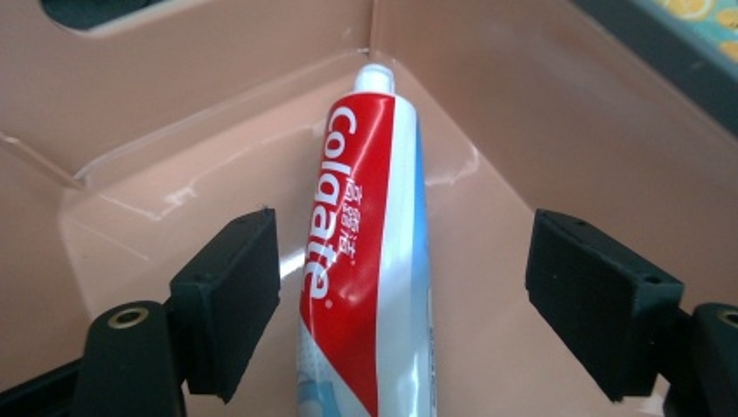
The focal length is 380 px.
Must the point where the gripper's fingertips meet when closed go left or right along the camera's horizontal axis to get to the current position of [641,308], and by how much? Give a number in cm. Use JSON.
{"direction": "right", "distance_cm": 3.9}

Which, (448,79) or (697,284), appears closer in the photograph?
(697,284)

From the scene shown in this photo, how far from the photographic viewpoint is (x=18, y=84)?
0.138m

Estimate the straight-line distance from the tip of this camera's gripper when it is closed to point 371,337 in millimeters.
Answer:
34

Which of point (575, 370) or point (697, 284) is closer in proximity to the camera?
point (697, 284)

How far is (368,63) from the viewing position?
0.657ft

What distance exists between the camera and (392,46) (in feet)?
0.639

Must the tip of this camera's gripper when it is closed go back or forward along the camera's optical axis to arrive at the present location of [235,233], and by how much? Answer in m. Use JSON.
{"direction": "back", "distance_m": 0.028}

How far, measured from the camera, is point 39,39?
0.131 meters

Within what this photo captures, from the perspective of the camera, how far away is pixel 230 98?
187 mm

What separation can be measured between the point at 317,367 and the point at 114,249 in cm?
10.7

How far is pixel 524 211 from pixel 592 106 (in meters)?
0.057

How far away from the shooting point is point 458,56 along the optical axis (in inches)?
6.46

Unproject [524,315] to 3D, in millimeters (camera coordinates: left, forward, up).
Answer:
(-62, 151, -43)

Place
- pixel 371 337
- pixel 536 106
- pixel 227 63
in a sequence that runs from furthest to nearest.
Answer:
pixel 227 63, pixel 536 106, pixel 371 337

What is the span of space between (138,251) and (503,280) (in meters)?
0.154

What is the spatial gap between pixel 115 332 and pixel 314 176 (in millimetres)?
120

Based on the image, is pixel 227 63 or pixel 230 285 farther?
pixel 227 63

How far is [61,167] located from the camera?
16.8 cm

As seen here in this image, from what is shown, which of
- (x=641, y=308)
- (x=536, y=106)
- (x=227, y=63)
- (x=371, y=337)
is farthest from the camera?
(x=227, y=63)

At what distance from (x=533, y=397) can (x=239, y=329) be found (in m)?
0.118

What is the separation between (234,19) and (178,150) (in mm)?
64

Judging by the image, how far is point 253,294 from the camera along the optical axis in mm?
83

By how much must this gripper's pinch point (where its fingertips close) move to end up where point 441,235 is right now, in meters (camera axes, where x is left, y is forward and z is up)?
(-0.021, 0.049, -0.004)

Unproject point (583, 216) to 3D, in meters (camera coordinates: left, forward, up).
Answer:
(-0.082, 0.144, -0.003)

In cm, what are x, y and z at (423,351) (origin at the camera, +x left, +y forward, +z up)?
(-1.7, 11.8, -4.5)

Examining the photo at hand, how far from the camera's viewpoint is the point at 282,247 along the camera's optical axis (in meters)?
0.162
